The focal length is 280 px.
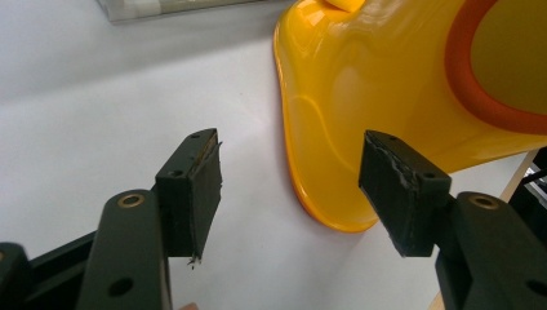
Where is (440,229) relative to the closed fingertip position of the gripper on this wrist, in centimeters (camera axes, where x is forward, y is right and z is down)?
(-3.2, 4.1, 2.5)

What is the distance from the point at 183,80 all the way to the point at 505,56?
6.60 inches

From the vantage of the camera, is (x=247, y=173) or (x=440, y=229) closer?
(x=440, y=229)

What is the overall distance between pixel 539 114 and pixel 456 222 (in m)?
0.04

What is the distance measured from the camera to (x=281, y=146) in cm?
18.8

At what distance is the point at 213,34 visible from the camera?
217mm

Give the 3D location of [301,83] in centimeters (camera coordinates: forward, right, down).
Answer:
(18.7, 1.8, -4.8)

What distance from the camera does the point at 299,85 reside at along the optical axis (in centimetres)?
18.7

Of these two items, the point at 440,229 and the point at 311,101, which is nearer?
the point at 440,229

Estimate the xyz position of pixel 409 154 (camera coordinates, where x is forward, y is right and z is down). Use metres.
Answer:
(0.086, 0.042, 0.000)

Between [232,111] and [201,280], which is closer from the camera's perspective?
[201,280]

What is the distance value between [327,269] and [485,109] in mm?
115

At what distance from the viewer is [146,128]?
161 millimetres

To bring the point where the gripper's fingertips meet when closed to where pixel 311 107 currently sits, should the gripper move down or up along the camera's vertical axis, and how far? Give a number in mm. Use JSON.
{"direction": "up", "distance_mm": 25}

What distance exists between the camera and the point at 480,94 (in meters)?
0.08

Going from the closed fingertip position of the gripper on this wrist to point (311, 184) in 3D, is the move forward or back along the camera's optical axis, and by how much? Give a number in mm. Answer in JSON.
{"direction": "forward", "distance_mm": 58}

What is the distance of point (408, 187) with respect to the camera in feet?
0.25

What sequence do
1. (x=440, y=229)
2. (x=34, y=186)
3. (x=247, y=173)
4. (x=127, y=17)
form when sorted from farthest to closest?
1. (x=127, y=17)
2. (x=247, y=173)
3. (x=34, y=186)
4. (x=440, y=229)

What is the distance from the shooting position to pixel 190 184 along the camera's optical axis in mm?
76

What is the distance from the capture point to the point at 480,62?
3.00 inches

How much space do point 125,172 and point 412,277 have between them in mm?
180

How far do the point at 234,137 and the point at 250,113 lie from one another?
2.4 cm

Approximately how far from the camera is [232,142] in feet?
0.58

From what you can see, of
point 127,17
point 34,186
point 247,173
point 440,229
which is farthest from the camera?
point 127,17

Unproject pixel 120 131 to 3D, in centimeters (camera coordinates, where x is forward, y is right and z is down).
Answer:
(15.5, -8.5, -1.3)

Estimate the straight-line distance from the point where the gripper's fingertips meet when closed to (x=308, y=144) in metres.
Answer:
0.06
